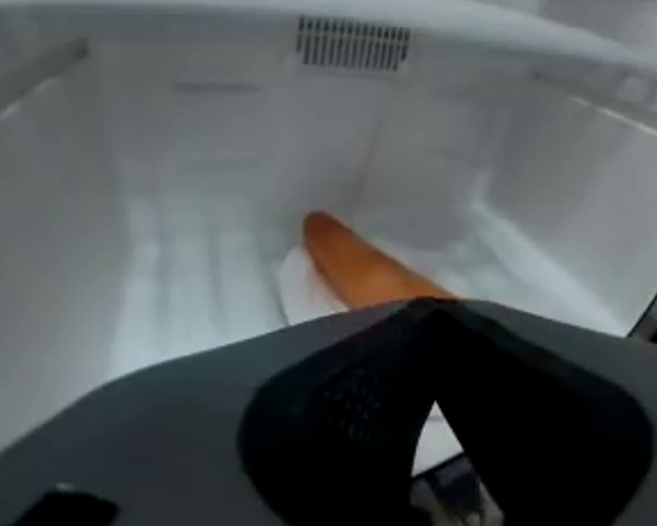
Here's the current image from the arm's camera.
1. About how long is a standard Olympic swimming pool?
50 metres
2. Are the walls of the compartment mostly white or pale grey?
Yes, the walls are mostly white or pale grey.
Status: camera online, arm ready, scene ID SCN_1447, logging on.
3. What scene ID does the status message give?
The scene ID is SCN_1447.
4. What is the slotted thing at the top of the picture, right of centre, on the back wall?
An air vent
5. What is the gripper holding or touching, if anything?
It's hard to tell, because the gripper hides part of a long orange-brown item just beyond its fingers and any contact is out of view.
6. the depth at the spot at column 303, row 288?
0.281 meters.
